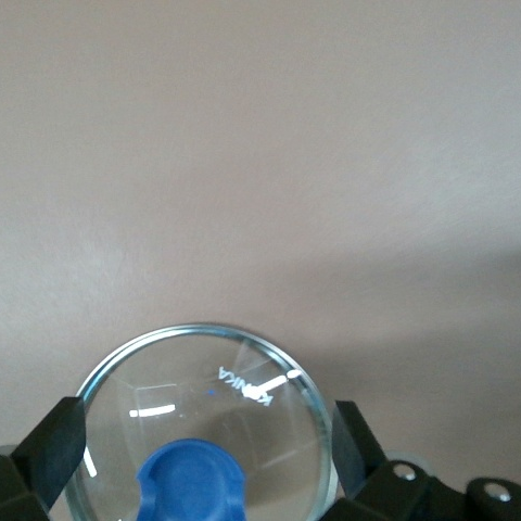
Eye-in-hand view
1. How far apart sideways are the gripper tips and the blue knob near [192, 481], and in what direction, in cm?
1.2 centimetres to the left
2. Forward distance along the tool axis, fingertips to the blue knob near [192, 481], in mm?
~47 millimetres
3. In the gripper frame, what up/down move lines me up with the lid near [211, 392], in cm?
2.7 centimetres down
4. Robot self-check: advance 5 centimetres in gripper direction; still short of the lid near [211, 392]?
yes
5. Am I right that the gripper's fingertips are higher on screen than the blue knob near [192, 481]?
yes
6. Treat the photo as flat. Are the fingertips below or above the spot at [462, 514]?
above
